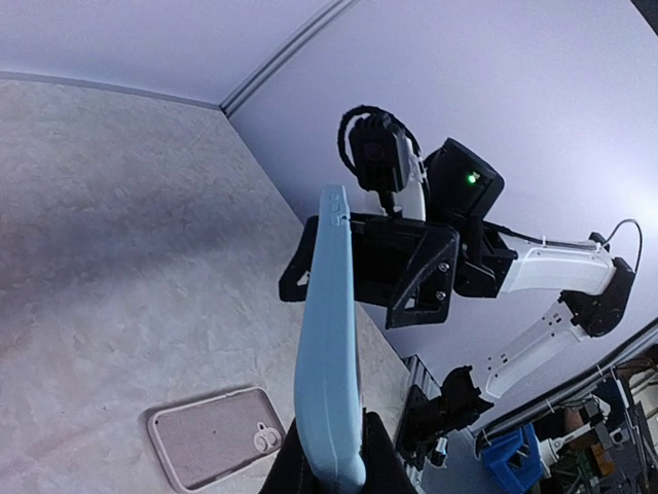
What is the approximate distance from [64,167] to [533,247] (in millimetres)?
530

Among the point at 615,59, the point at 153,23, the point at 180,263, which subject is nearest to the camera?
the point at 180,263

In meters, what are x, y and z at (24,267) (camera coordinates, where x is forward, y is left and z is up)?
(0.232, 0.260, -0.016)

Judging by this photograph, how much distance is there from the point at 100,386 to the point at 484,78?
78.5cm

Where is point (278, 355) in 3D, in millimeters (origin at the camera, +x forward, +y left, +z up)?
(445, 66, -137)

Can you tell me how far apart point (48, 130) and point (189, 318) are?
28.3cm

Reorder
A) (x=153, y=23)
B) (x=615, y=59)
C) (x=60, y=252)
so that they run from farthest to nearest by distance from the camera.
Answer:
(x=615, y=59) > (x=153, y=23) > (x=60, y=252)

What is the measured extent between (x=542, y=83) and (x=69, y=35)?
82.9 centimetres

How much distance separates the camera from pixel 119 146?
1.372 ft

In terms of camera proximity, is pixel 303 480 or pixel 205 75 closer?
pixel 303 480

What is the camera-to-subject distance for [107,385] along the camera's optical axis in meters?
0.244

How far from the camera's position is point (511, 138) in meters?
0.646

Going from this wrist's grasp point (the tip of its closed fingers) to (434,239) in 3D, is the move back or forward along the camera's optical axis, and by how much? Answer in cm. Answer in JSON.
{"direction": "forward", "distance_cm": 14.6}

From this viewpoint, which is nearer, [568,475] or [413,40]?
[413,40]

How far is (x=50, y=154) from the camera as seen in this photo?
31.1 cm

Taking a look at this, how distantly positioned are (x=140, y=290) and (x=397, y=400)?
48.0cm

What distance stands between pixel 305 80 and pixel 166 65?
0.322 m

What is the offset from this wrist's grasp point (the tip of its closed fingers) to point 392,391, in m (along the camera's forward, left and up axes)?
(0.525, -0.111, -0.210)

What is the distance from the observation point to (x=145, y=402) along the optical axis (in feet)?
0.866

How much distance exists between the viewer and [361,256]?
0.835 feet

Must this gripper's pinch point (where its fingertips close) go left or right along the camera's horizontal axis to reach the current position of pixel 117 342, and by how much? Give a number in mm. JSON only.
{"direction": "left", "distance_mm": 190}

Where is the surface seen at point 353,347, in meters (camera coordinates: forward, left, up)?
(0.071, -0.005, -0.020)

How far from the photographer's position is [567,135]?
0.603m

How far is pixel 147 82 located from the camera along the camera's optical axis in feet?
1.835

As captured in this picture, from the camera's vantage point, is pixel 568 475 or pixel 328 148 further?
pixel 568 475

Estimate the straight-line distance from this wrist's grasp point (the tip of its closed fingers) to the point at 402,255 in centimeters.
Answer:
16.6

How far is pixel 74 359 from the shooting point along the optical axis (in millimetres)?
233
